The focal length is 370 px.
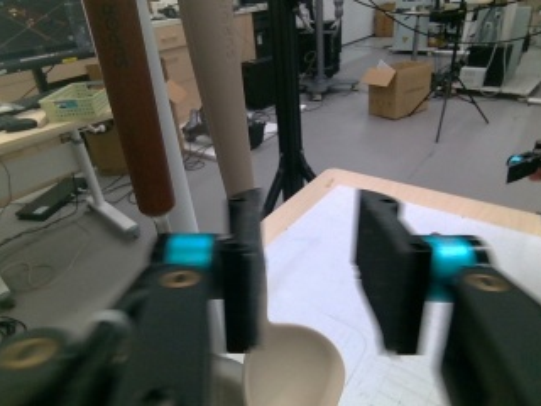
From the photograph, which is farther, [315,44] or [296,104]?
[315,44]

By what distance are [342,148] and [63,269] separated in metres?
1.802

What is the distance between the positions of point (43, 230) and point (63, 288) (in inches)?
21.62

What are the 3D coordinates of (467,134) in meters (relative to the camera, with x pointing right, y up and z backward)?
(1.376, 0.479, -2.538)

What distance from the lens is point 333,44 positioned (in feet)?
13.635

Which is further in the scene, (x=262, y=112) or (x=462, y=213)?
(x=262, y=112)

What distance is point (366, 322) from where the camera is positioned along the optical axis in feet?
1.567

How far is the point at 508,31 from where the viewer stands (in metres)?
3.099

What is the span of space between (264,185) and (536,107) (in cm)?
236.7

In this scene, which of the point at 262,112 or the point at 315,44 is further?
the point at 315,44

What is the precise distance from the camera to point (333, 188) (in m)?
0.785

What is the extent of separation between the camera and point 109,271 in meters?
1.604

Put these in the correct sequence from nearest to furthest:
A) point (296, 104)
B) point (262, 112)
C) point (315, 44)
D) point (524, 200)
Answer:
point (296, 104)
point (524, 200)
point (262, 112)
point (315, 44)

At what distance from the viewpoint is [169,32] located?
2765 millimetres

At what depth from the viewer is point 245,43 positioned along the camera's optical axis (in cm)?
341.9

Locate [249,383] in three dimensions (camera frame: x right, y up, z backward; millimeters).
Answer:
(-14, -116, -237)

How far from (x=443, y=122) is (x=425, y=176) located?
3.057 feet

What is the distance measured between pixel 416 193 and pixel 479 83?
3.028 m

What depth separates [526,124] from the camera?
8.543 ft

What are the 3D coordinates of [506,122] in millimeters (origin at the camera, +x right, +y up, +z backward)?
(1731, 590, -2656)

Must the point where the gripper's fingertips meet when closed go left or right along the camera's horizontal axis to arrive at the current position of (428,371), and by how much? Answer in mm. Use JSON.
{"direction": "right", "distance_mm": 168}

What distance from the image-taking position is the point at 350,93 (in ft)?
11.758

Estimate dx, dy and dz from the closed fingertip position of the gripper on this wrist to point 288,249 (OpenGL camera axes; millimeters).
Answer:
(19, -71, -508)

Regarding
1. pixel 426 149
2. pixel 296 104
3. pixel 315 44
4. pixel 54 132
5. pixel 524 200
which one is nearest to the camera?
pixel 54 132

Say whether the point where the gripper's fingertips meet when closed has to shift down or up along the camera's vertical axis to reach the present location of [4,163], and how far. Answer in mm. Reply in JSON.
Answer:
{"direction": "up", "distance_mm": 183}

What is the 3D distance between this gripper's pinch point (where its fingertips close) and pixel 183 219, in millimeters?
119

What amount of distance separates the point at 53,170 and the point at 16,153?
173 mm
